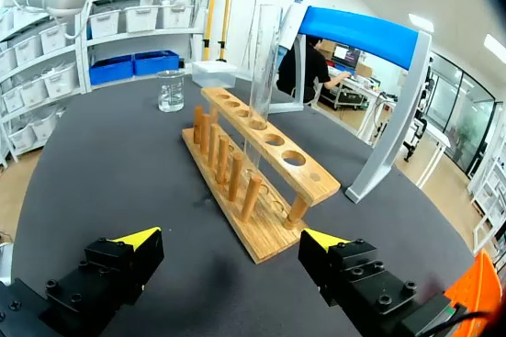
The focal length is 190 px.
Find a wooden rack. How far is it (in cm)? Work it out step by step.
Pixel: (268, 226)
Edges: (218, 202), (279, 131)
Apparent span = √((279 - 218)² + (202 - 131)²) = 94 px
True span ≈ 10.2 cm
Distance from the camera = focal length × true span / apparent span = 190 × 10.2 / 94 = 20.6 cm
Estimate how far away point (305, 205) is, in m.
0.156
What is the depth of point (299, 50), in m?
0.371
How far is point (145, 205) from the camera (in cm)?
20.8
